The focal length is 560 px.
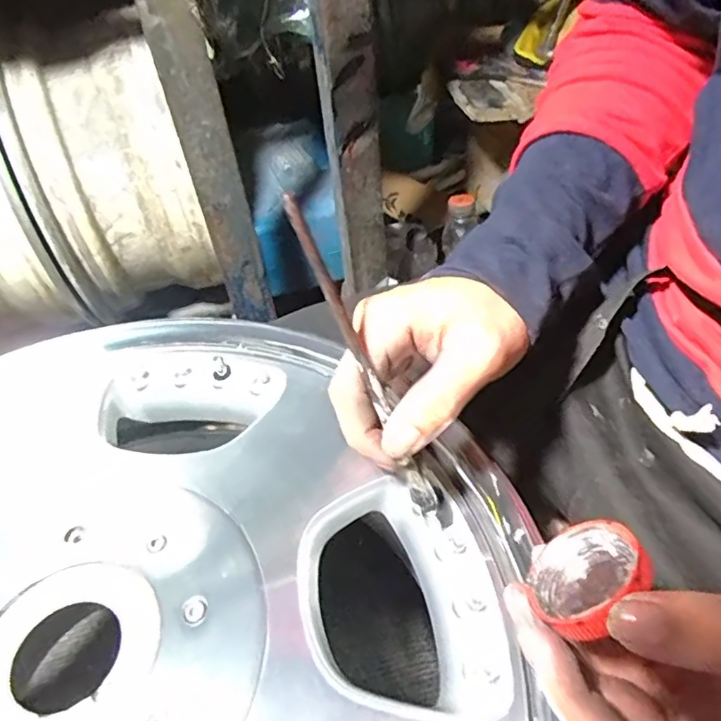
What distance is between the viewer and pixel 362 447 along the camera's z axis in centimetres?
26.4

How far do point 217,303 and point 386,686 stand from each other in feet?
1.81

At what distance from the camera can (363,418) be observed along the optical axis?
0.26 metres

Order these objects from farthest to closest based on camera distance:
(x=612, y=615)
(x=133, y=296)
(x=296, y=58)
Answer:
1. (x=296, y=58)
2. (x=133, y=296)
3. (x=612, y=615)

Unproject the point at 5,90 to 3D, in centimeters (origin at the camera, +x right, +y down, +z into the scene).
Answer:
(-35.4, -26.9, 55.6)

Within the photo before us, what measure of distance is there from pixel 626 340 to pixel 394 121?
1.09 metres

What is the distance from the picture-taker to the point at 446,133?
49.91 inches

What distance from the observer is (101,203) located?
1.956 feet

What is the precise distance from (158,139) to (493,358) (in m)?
0.48

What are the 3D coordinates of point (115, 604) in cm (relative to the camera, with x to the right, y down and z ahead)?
(-12.1, 12.0, 27.5)

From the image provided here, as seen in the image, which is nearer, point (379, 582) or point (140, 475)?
point (140, 475)

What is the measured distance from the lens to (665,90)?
34.0 centimetres

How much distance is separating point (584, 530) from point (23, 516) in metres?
0.30

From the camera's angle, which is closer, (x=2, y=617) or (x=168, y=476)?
(x=2, y=617)

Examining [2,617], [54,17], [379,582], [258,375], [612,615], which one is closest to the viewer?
[612,615]

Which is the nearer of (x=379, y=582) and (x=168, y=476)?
(x=168, y=476)

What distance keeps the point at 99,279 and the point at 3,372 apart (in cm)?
27.7

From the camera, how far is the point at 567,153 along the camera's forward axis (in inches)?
13.02

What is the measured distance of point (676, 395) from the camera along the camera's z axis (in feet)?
1.00

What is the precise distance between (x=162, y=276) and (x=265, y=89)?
65.6cm

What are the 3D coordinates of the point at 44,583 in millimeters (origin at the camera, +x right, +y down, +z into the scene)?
(-160, 113, 283)

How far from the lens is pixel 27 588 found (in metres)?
0.28

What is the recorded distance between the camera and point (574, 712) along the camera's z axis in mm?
185
